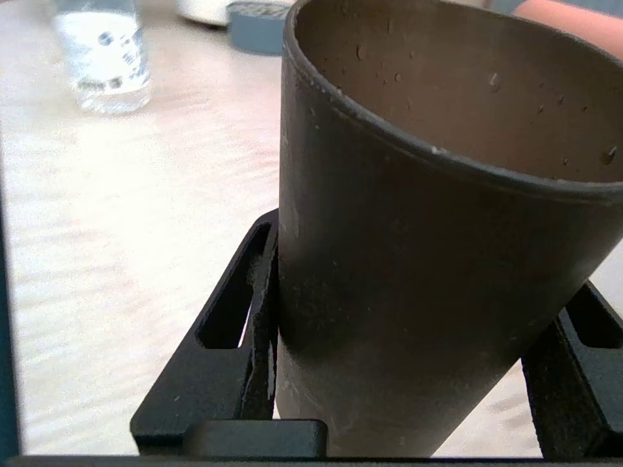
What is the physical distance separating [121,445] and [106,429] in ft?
0.04

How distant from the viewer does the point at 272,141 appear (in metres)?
0.43

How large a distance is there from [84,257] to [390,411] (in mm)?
244

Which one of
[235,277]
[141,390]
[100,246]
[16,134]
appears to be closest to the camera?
[235,277]

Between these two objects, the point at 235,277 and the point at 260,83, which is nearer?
the point at 235,277

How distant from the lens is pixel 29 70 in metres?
0.51

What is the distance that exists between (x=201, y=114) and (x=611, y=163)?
1.418ft

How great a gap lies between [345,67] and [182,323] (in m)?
0.18

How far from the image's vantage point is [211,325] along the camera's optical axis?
0.313ft

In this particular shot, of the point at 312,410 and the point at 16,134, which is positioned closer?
the point at 312,410

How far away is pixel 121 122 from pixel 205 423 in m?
0.42

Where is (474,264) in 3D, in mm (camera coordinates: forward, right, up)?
(60, 24, -5)

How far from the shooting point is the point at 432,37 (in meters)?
0.11

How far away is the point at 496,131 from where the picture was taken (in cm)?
11.5

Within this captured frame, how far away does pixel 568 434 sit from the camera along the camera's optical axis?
7.6 centimetres

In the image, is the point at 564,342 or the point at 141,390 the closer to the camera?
the point at 564,342

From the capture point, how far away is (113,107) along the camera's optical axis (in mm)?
432

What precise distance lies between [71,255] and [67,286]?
2.8 centimetres

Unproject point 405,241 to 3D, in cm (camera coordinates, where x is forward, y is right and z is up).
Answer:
(6.2, 1.4, -0.1)

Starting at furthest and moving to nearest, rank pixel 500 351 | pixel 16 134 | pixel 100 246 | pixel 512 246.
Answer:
1. pixel 16 134
2. pixel 100 246
3. pixel 500 351
4. pixel 512 246

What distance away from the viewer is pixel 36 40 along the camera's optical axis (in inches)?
23.69

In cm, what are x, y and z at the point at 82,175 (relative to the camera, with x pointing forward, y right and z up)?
(34.9, -17.8, 4.5)

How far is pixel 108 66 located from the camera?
15.88 inches
